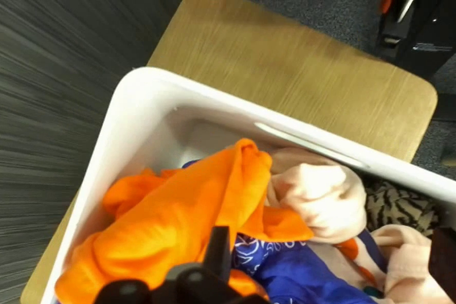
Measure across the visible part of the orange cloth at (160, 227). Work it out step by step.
True size ≈ 15.1 cm
Opposite edges: (68, 261), (266, 190)
Size in the image = √((266 - 68)² + (261 - 190)²) = 210 px
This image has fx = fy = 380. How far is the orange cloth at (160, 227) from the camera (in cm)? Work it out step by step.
Distance = focal length · true size / size in the image = 380 · 15.1 / 210 = 27.3 cm
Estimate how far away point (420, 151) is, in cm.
106.0
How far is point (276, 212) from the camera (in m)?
0.281
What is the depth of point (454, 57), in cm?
105.4
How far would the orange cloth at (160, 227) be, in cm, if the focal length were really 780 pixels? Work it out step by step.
Distance = focal length · true size / size in the image = 780 · 15.1 / 210 = 56.1 cm
